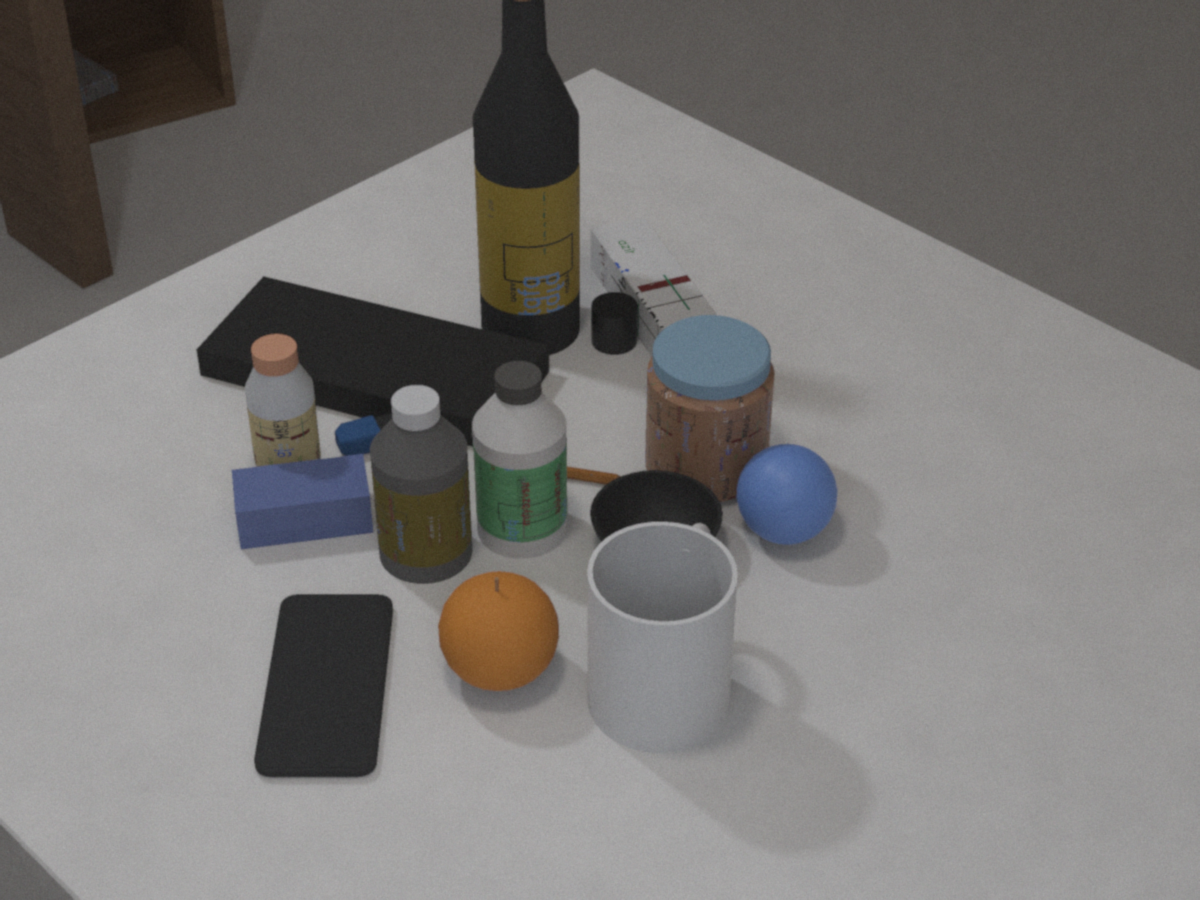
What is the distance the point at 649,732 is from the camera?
3.932 ft

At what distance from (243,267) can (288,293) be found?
0.295 ft

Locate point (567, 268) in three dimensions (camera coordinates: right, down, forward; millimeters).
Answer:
(-24, -134, 1475)

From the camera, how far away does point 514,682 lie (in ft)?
4.003

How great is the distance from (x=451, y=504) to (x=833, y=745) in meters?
0.287

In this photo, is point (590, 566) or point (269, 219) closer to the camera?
point (590, 566)

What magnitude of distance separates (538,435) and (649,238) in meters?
0.332

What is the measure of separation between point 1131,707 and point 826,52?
2202 mm

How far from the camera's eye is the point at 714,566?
1205 millimetres

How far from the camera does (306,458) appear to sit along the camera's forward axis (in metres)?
1.379

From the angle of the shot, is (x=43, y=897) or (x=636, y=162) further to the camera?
(x=43, y=897)

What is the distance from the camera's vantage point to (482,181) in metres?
1.430

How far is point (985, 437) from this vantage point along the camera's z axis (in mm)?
1441

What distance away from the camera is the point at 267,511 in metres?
1.330

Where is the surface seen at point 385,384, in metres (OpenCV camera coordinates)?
(-0.155, -0.047, 1.444)

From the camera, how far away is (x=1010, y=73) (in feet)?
10.613

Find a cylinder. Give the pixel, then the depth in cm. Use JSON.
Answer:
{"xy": [614, 323], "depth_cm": 149.6}

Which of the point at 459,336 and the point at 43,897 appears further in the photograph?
the point at 43,897
